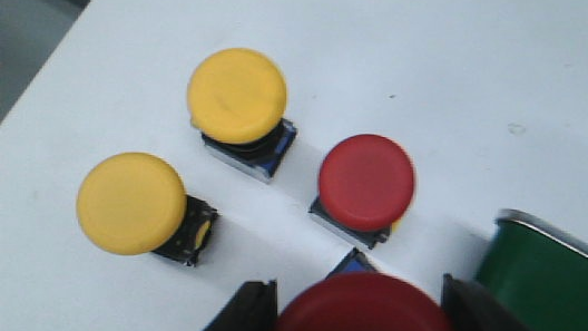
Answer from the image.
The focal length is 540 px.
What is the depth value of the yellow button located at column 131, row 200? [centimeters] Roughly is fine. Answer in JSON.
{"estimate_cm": 20}

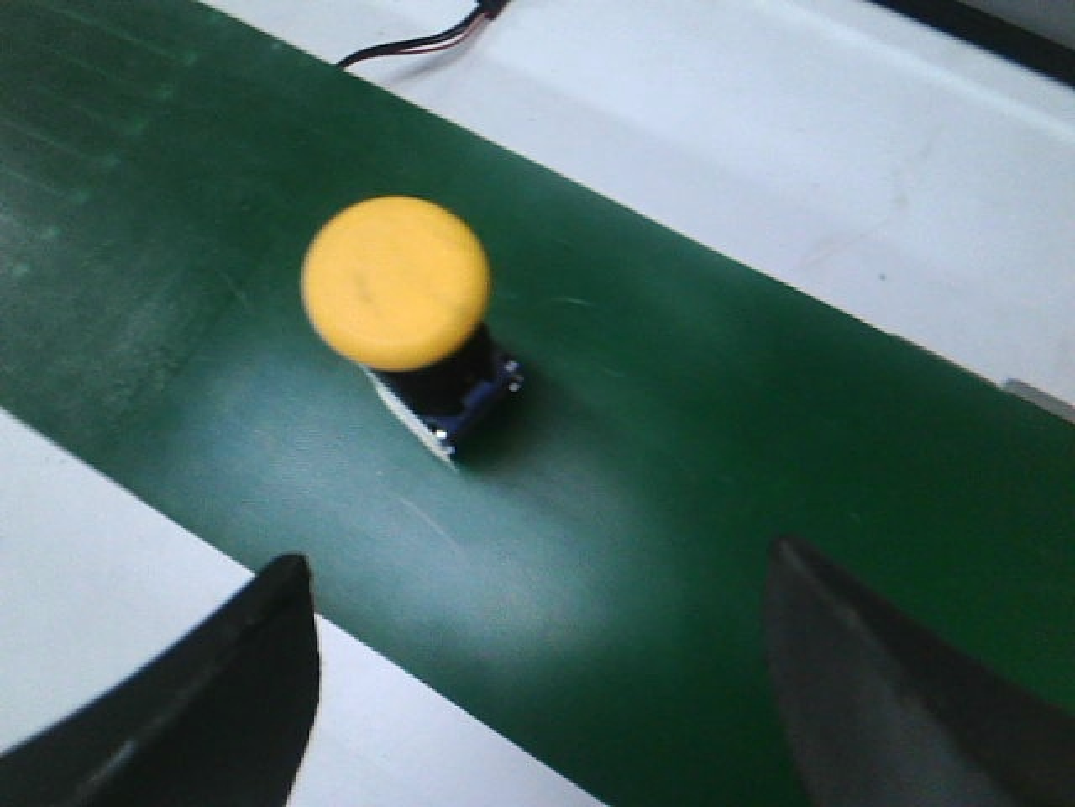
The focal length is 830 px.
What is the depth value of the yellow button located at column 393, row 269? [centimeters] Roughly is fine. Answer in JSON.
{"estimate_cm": 15}

